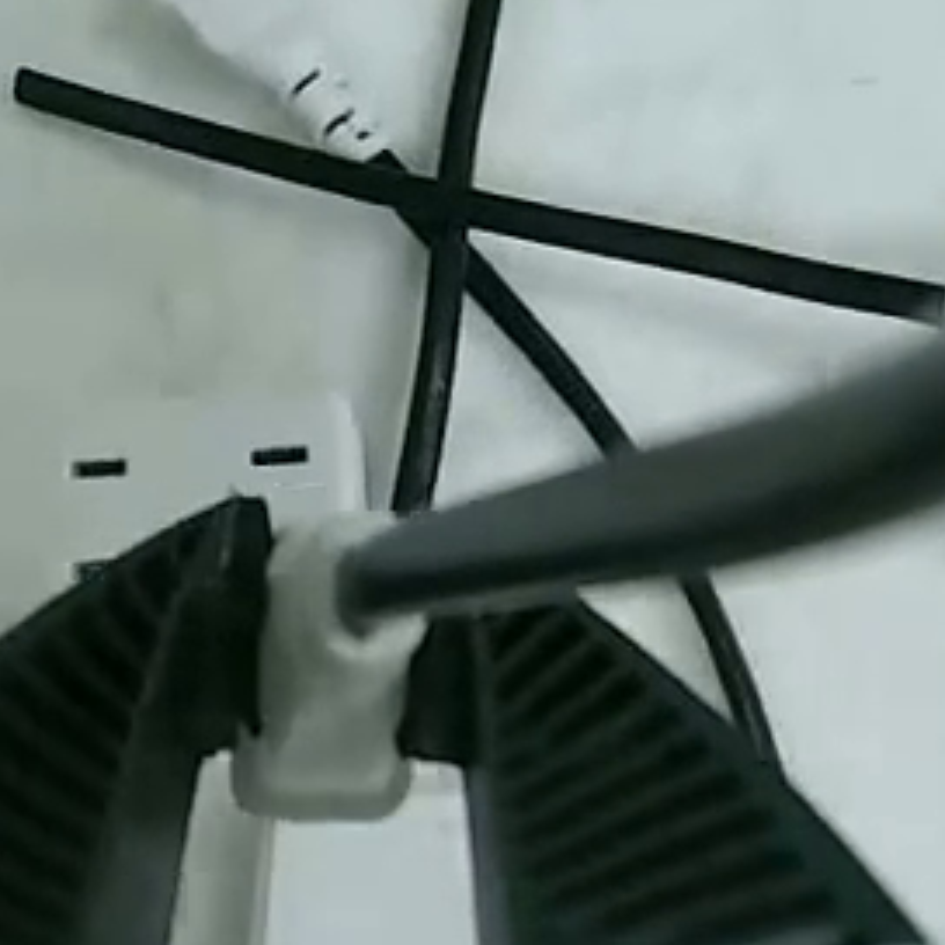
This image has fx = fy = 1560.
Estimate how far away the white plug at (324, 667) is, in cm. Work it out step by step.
Physical size ≈ 1.2 cm
Opposite edges: (260, 661), (405, 675)
Size in the image = √((405 − 260)² + (675 − 661)²) = 146 px
Depth = focal length × physical size / size in the image = 1560 × 1.2 / 146 = 12.8 cm
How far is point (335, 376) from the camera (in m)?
0.207
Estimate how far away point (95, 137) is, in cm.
21.6
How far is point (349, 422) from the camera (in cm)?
18.6
